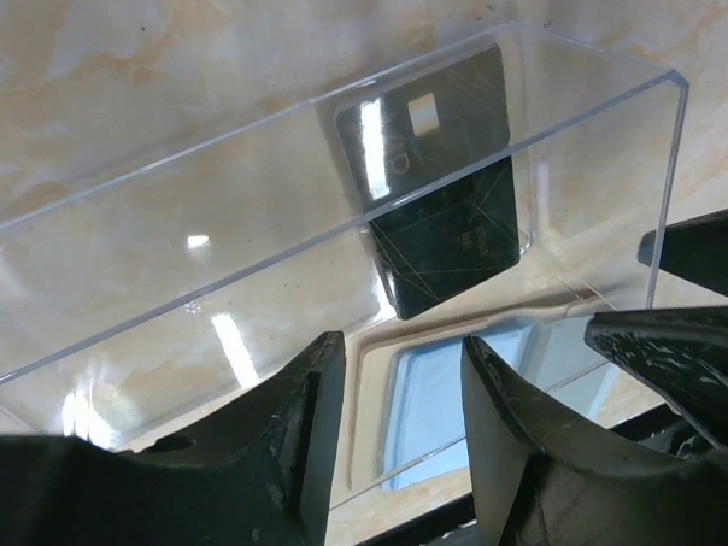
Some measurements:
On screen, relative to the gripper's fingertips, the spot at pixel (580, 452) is lower.
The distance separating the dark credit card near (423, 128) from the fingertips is 7 cm.
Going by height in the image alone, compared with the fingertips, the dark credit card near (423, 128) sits higher.
